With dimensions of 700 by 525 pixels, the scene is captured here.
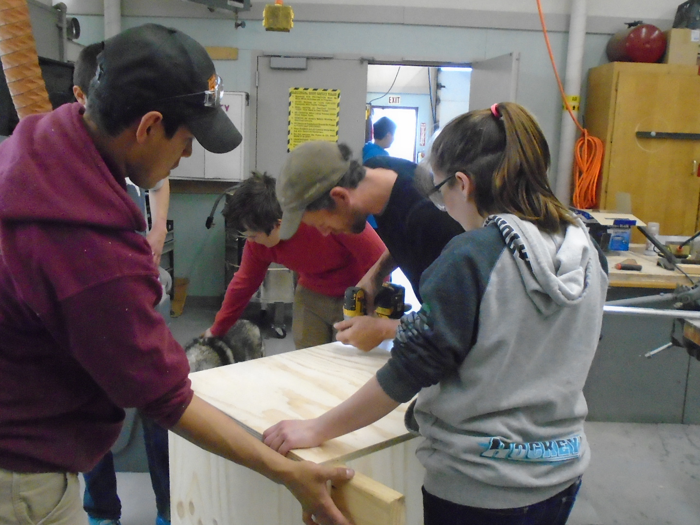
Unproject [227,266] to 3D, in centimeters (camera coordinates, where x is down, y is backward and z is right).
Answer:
(3, -472, -93)

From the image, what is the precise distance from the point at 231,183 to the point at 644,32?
3.20m

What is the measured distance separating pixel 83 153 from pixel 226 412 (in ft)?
1.93

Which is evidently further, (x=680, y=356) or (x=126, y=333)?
(x=680, y=356)

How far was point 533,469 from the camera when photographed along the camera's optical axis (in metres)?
0.90

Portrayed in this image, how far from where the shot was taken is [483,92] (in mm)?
4549

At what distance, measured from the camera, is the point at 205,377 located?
1360mm

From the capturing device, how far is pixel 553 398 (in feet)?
2.89

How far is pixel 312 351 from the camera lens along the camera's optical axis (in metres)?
1.58

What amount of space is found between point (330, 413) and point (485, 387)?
0.98ft

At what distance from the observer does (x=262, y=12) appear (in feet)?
15.7

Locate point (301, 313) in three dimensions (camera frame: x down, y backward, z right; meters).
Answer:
(0.20, -2.35, -0.18)

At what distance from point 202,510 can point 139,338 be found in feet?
2.06

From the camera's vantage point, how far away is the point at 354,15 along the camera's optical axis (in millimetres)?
4715

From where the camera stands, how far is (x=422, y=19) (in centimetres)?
475

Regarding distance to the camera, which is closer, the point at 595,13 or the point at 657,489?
the point at 657,489

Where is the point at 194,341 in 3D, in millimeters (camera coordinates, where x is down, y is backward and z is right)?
(263, -2064, -518)

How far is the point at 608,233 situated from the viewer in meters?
3.06

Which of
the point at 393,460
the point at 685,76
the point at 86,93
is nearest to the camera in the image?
the point at 393,460

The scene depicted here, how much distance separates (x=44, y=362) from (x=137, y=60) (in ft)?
1.47

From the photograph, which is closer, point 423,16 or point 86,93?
point 86,93

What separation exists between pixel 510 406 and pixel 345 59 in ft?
14.0

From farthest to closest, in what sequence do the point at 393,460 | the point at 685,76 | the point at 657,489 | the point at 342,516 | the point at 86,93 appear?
the point at 685,76 → the point at 657,489 → the point at 86,93 → the point at 393,460 → the point at 342,516
